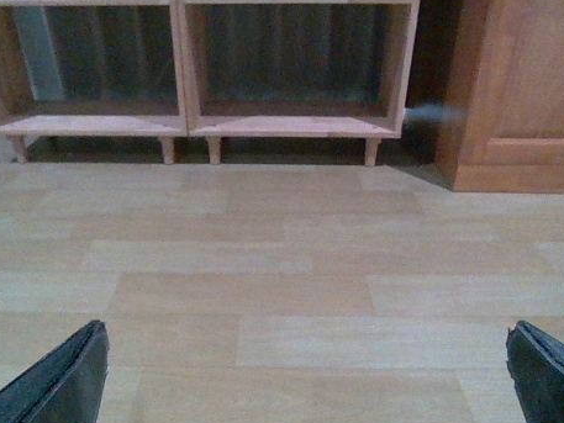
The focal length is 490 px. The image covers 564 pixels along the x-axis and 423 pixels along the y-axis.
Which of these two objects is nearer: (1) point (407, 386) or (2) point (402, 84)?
(1) point (407, 386)

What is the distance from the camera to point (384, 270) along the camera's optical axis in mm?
999

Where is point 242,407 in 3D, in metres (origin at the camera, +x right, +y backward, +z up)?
(-0.058, -0.706, -0.287)

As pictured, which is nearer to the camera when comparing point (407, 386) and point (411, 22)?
point (407, 386)

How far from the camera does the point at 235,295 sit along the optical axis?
921mm

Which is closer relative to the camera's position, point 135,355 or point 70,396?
point 70,396

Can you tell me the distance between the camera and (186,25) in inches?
48.50

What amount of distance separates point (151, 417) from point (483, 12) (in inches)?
41.94

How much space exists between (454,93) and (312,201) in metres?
0.46

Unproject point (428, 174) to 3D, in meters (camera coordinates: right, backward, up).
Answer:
(0.409, -1.391, 0.103)

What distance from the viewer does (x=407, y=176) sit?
1.38 meters

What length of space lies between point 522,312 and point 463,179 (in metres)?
0.49

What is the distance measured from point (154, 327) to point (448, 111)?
37.17 inches

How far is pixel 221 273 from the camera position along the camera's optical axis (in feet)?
3.21

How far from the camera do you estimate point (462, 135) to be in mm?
1262

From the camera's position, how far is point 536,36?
1.13 metres

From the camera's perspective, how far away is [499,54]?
1.15 metres

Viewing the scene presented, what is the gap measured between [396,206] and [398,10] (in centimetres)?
51.6

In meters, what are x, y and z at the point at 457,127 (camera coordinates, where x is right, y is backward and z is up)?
(0.448, -1.281, 0.214)

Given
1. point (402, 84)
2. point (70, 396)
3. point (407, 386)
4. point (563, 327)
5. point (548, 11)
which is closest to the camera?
point (70, 396)

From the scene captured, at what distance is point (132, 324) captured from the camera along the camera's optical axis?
84.6 centimetres

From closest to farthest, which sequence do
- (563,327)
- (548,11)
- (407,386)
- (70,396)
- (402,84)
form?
1. (70,396)
2. (407,386)
3. (563,327)
4. (548,11)
5. (402,84)
